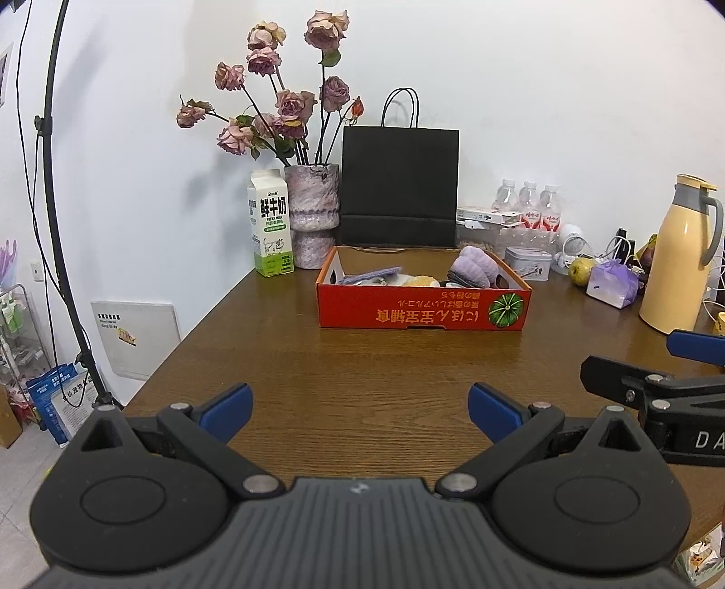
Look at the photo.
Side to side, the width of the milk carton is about 85 mm.
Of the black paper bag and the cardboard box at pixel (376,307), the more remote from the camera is the black paper bag.
